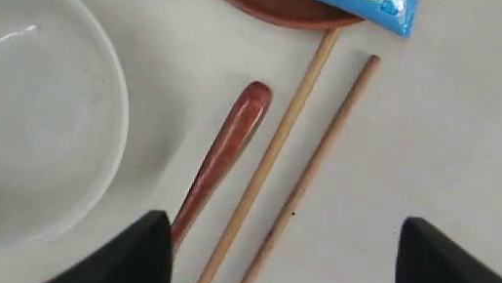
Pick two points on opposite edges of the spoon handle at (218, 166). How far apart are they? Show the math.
True size ≈ 1.4 cm
Edges: (205, 159), (227, 171)
Apparent size = √((227 − 205)² + (171 − 159)²) = 25 px
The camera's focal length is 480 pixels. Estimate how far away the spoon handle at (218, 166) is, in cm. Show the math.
Depth = focal length × true size / apparent size = 480 × 1.4 / 25 = 26.9 cm
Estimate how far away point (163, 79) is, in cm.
26.0
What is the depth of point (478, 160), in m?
0.262
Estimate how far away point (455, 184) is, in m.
0.264
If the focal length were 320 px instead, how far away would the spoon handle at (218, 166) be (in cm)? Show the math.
Depth = focal length × true size / apparent size = 320 × 1.4 / 25 = 17.9 cm
